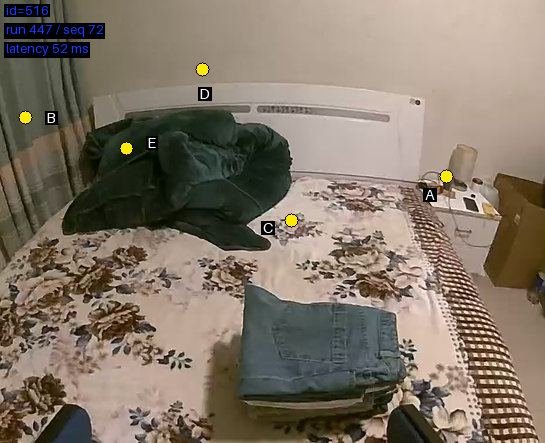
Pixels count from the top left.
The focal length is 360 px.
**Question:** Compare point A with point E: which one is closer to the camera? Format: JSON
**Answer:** {"estimate": "point E"}

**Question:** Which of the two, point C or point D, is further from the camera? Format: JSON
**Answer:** {"estimate": "point D"}

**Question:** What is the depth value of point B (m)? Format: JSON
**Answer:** {"estimate_m": 1.40}

